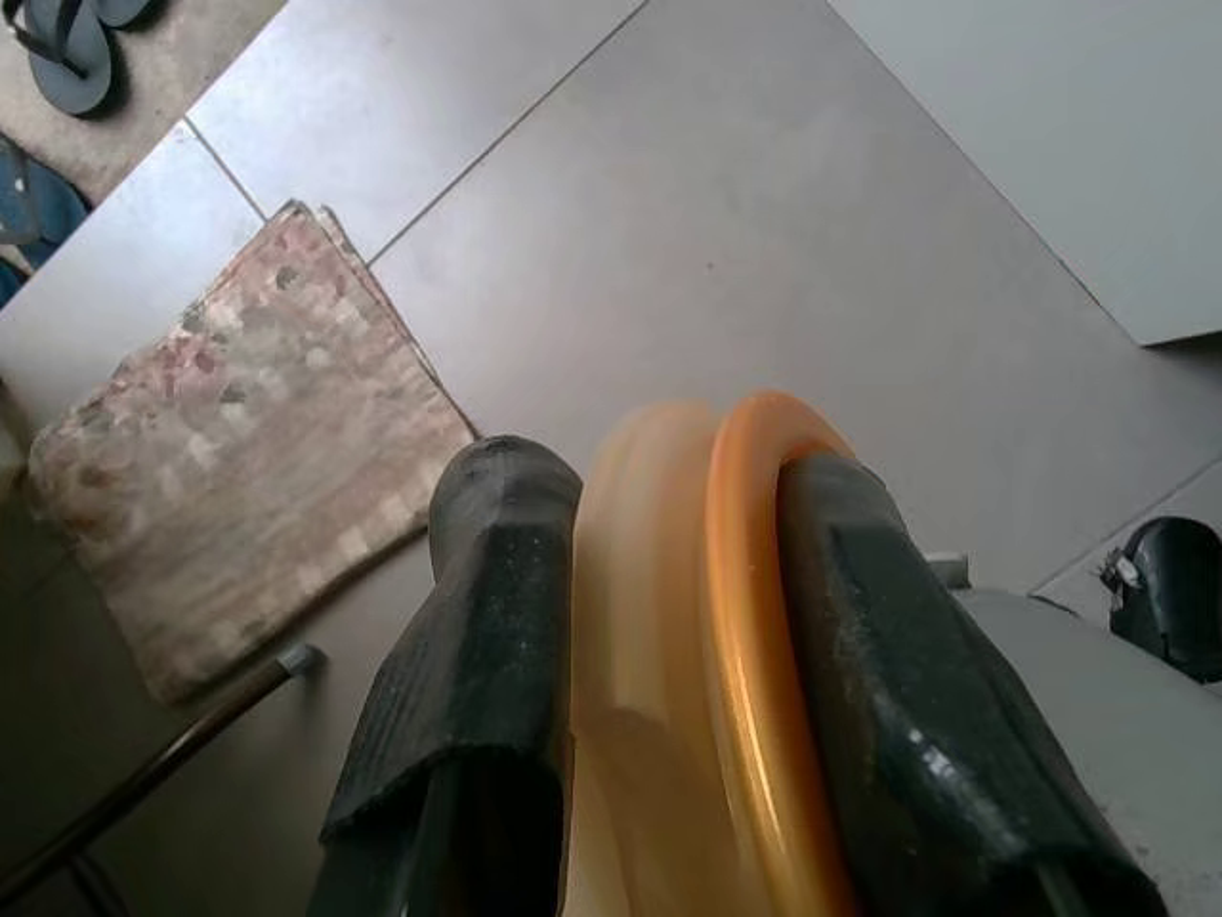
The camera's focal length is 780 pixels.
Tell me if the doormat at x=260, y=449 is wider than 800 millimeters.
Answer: No
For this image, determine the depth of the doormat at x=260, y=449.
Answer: 749 millimeters
